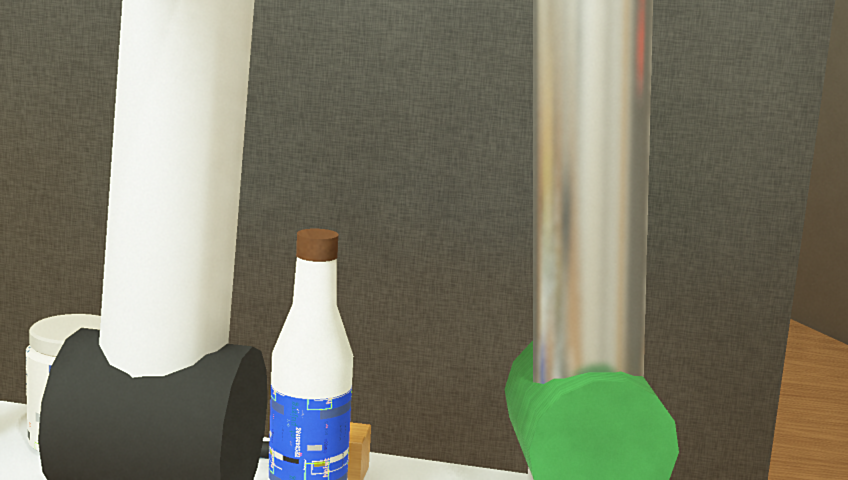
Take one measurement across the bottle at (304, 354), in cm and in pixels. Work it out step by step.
Physical size: about 5.8 cm
Edges: (272, 353), (352, 356)
Size in pixels = sqrt((352 - 272)^2 + (356 - 353)^2) = 80 px
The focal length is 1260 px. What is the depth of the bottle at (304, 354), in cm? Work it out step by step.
Distance = focal length * physical size / size in pixels = 1260 * 5.8 / 80 = 91.3 cm
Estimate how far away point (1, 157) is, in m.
1.497
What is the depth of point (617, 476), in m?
0.837
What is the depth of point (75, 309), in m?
1.526
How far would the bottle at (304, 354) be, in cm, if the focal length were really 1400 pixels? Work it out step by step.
Distance = focal length * physical size / size in pixels = 1400 * 5.8 / 80 = 101.5 cm
